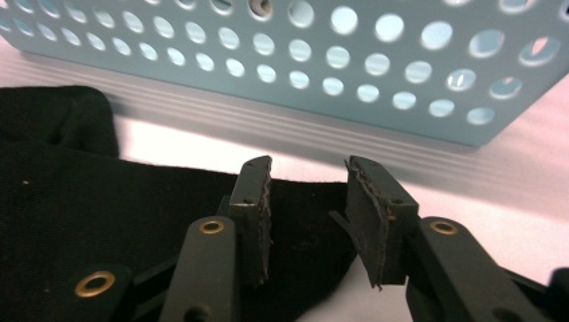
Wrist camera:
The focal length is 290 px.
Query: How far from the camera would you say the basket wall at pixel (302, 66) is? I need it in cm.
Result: Its depth is about 12.0cm.
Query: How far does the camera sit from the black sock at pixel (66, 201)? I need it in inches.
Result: Approximately 4.5in.
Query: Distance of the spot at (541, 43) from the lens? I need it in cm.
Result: The depth is 8.7cm.
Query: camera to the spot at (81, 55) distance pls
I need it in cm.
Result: Somewhere near 15.7cm.
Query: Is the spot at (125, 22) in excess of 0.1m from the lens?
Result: Yep
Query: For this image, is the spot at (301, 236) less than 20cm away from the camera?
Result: Yep
